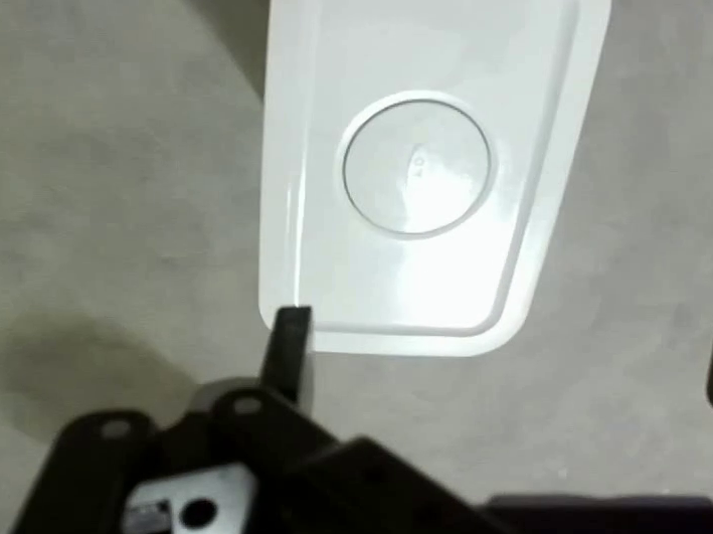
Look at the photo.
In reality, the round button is 50 mm wide.
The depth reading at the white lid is 226 mm.
